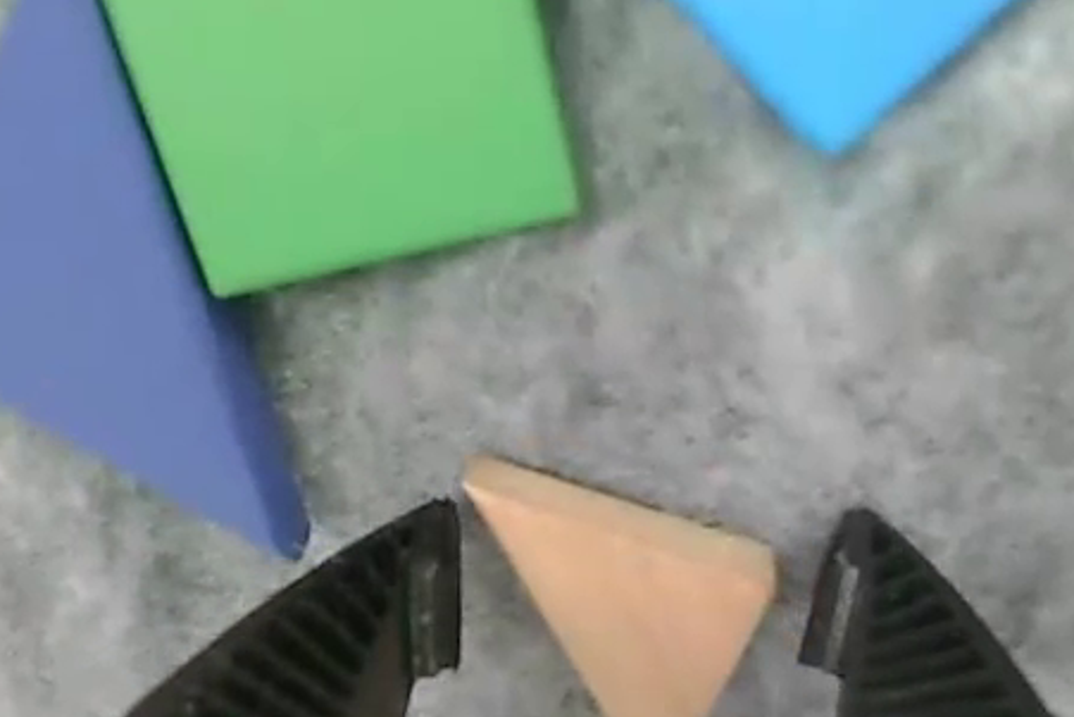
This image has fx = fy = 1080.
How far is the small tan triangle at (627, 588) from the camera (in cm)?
11.7
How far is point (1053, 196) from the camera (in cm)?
10.1
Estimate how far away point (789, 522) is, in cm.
12.0
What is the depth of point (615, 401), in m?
0.114
